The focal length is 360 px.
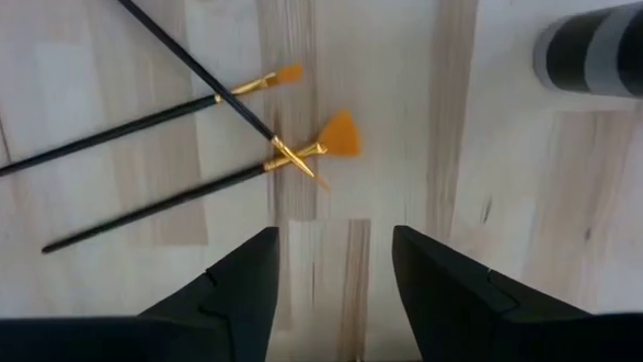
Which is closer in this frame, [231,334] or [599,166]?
[231,334]

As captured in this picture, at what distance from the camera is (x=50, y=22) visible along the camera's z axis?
6.07 inches

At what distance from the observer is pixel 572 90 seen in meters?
0.158

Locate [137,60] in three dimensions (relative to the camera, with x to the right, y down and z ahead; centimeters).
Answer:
(-8.5, -5.5, 16.1)

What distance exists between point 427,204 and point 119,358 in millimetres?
172

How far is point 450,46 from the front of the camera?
0.166 meters

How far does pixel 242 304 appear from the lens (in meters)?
0.067

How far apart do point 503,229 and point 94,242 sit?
22.1cm

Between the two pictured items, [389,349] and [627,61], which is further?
[389,349]

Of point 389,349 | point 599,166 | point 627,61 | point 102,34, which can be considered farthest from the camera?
point 389,349

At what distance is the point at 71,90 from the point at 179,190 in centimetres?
6.7

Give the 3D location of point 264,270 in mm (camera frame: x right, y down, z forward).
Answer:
(-14, 21, 84)

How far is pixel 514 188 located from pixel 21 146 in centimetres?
25.0

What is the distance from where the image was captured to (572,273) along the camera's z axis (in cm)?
20.6

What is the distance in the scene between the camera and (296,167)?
18.0 centimetres

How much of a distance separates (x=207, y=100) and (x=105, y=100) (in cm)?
4.9

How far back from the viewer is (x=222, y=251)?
19.1cm

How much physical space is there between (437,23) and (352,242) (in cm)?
11.5

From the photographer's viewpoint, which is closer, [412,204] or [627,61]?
[627,61]

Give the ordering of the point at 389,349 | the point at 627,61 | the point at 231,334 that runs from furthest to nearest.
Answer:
the point at 389,349 > the point at 627,61 > the point at 231,334

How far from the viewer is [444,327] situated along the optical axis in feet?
0.246

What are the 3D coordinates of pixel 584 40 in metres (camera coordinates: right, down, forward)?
(0.103, -0.055, 0.142)

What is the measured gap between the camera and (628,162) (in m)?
0.187
